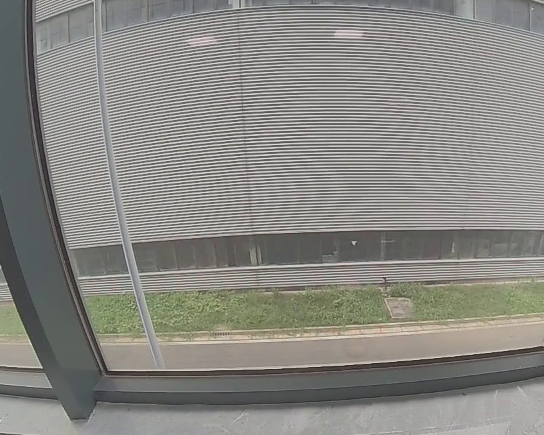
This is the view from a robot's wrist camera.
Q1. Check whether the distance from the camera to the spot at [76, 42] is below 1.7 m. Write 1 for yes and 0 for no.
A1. 1

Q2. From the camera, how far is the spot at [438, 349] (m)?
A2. 0.845 m or so.

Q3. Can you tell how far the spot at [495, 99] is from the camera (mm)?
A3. It's about 683 mm away.

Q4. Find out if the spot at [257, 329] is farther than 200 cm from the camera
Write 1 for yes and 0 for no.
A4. 0

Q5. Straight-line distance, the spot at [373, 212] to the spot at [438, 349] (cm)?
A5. They're about 46.9 cm apart.

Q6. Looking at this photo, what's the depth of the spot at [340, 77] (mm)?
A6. That's 705 mm.

